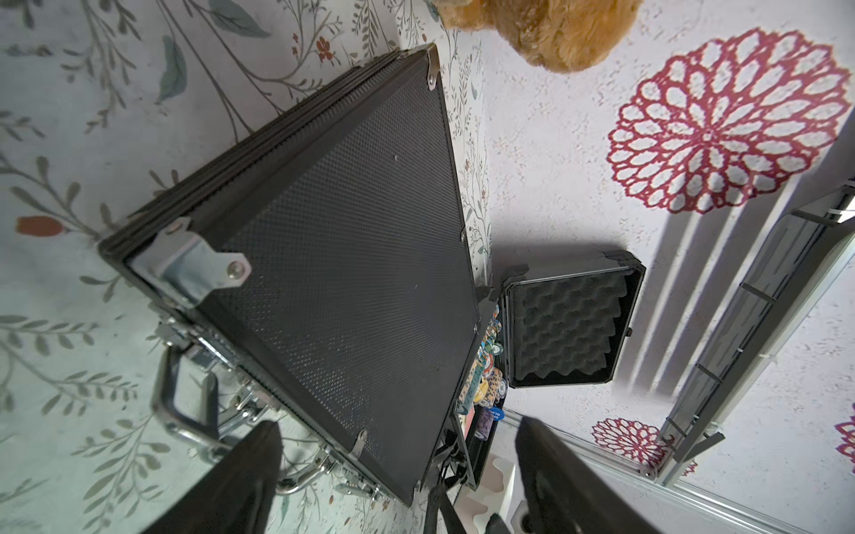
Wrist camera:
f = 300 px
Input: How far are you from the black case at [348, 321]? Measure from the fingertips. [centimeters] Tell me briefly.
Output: 8.5 centimetres, roughly.
